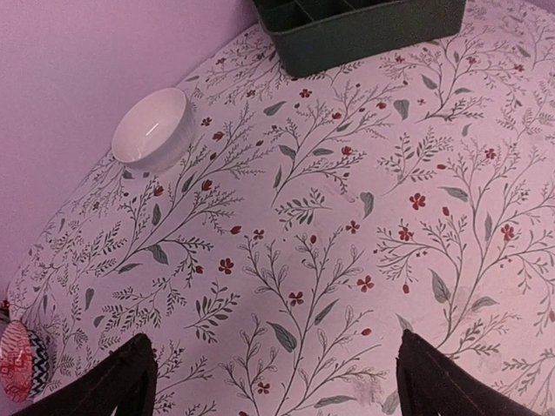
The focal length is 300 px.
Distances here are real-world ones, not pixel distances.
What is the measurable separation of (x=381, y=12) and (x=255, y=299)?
1.183 feet

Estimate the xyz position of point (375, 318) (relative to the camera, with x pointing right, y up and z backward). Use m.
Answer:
(0.082, -0.093, -0.228)

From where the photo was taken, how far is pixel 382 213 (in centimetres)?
26.7

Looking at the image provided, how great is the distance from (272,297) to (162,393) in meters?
0.16

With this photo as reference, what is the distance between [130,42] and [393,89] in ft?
1.28

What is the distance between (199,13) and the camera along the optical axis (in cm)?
41.9

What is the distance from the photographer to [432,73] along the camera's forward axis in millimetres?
321

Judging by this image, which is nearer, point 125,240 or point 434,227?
point 434,227

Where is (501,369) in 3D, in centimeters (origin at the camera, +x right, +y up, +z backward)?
(18.5, -13.5, -17.2)

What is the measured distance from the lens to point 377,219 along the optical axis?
0.871 ft

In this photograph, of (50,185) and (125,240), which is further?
(50,185)

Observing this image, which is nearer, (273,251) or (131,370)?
(131,370)

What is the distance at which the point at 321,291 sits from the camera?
9.95 inches

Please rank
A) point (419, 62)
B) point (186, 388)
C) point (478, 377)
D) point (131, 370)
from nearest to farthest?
point (131, 370), point (478, 377), point (186, 388), point (419, 62)

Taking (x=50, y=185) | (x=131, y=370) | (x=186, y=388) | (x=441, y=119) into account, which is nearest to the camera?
(x=131, y=370)

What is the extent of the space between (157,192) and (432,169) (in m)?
0.33

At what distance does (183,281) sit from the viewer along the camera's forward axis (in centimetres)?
29.7

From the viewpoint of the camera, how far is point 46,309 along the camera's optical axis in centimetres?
34.3

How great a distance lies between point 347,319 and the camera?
0.772 feet

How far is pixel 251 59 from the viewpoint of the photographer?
1.433 ft

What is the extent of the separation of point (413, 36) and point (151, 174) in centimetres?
41.6

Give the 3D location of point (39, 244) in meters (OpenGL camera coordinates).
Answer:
(-0.426, -0.067, -0.412)

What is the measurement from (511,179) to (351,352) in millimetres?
230
